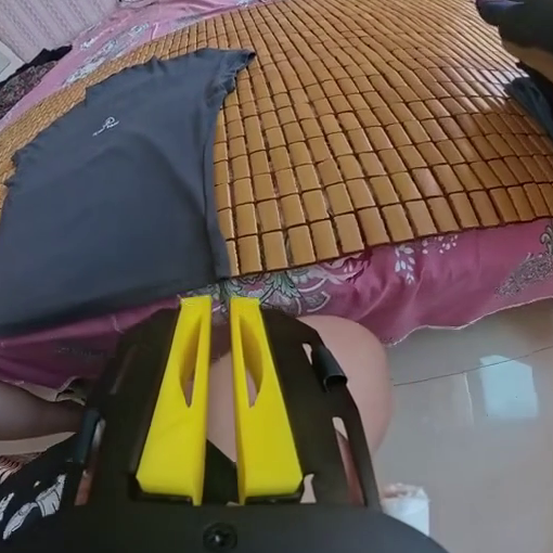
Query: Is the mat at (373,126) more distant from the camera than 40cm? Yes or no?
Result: no
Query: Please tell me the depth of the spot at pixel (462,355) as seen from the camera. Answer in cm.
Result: That's 62.4cm.
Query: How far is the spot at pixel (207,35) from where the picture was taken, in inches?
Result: 21.4in.
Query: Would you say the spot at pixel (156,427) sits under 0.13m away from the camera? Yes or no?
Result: yes
